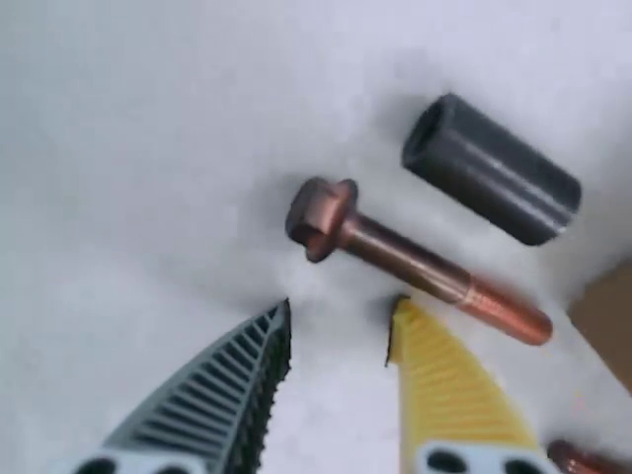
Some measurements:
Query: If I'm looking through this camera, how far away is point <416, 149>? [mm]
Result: Roughly 98 mm.
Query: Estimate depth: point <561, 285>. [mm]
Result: Roughly 121 mm.
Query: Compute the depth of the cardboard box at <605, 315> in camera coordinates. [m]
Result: Roughly 0.115 m.
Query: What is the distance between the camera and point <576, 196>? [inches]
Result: Roughly 3.9 in.
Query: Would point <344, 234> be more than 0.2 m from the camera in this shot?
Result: No.
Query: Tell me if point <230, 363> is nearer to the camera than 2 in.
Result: No.
